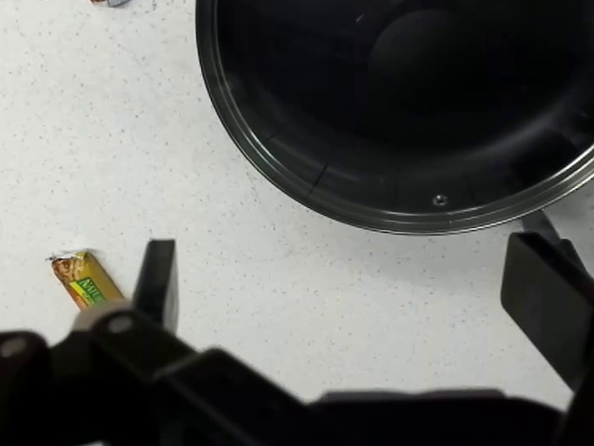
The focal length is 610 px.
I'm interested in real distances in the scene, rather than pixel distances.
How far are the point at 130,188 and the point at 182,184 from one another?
0.050 m

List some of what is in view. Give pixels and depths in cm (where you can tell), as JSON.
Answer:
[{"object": "glass lid", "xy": [438, 107]}, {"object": "yellow bar", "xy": [88, 278], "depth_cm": 56.4}]

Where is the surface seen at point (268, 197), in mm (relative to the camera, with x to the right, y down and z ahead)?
(-25, -22, 517)

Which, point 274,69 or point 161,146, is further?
point 161,146

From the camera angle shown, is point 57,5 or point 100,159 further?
point 100,159

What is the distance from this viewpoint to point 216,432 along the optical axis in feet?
0.274

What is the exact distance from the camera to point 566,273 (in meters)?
0.141

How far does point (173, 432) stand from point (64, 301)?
1.879 feet

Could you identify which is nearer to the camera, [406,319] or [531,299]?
[531,299]

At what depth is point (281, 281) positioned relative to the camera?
1.846 ft

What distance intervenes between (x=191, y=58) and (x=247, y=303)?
0.241 meters

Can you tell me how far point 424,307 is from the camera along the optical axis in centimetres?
55.7

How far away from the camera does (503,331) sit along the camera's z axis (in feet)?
1.830

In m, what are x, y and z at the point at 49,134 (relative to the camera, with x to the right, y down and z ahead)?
(-0.216, -0.077, 0.510)

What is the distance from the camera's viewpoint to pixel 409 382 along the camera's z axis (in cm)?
60.5

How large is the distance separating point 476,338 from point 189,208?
0.279m

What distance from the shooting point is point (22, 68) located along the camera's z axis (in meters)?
0.479

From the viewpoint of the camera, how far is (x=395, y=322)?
1.872ft
